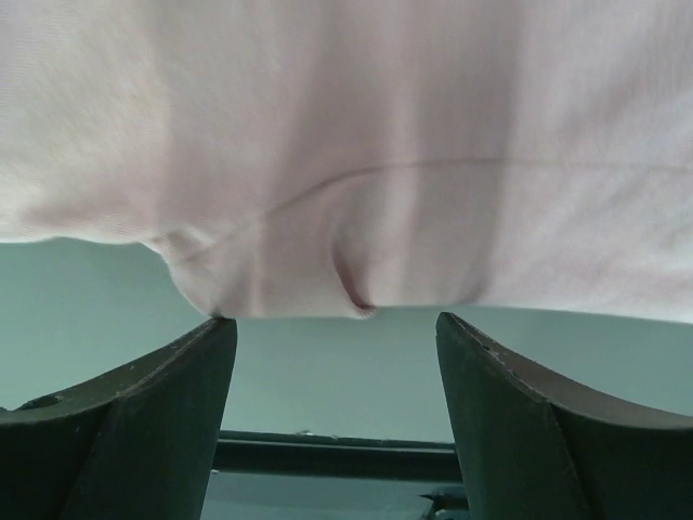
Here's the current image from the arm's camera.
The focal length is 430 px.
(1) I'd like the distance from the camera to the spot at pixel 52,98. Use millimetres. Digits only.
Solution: 111
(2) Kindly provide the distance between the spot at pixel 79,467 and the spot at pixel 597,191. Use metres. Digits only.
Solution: 0.13
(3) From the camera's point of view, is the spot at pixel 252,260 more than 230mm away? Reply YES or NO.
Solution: NO
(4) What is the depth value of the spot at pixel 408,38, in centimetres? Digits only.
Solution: 10
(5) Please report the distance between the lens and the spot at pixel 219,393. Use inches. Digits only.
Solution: 5
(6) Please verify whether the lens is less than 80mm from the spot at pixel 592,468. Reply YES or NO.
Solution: YES
